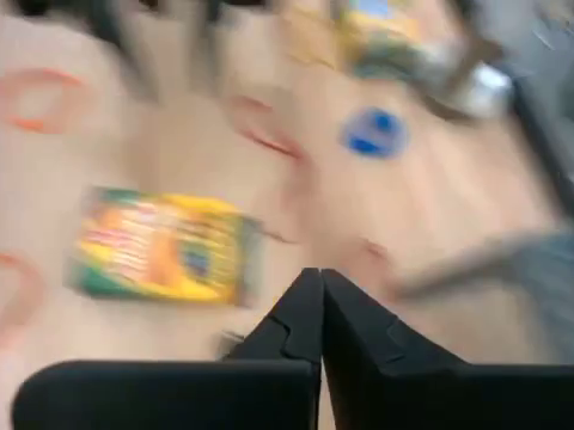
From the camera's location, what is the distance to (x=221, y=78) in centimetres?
36.2

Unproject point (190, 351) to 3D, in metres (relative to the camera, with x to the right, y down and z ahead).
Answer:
(-0.066, 0.094, 0.264)

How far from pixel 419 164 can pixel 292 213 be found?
0.141 metres

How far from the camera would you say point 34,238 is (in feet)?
0.892

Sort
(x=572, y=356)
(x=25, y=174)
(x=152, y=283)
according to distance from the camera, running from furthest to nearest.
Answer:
(x=25, y=174)
(x=152, y=283)
(x=572, y=356)

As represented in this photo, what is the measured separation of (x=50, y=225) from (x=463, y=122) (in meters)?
0.393

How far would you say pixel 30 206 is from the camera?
0.919 feet

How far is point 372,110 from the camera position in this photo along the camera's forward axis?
15.21 inches

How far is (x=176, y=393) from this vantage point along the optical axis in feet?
0.110

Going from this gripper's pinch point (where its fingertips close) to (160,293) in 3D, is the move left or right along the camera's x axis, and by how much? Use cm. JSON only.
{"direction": "left", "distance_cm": 9.2}

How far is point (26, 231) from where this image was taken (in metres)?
0.273

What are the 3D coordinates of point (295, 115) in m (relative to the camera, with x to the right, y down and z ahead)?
(0.009, -0.093, 0.363)

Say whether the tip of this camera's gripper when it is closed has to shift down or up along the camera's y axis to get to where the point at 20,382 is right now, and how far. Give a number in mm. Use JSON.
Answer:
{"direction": "down", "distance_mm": 85}

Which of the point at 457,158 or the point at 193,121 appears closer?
the point at 193,121

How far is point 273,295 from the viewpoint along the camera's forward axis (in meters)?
0.292

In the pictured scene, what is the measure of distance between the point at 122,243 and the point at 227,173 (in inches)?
4.14

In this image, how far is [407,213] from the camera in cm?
34.6

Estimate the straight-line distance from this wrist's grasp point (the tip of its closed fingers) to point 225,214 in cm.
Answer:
18.2

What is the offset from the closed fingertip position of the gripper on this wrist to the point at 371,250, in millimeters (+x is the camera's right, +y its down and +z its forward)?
(60, 10, 215)

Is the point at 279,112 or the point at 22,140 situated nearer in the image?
the point at 22,140

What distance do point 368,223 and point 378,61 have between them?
182 millimetres

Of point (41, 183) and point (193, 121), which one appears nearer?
point (41, 183)

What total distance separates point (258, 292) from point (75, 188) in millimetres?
159

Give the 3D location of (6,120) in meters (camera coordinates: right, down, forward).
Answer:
(-0.219, -0.074, 0.301)

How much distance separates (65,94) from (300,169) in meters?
0.206

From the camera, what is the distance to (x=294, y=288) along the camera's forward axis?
3.55 inches

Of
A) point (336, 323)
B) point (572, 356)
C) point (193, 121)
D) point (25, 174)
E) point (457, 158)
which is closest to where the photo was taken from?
point (336, 323)
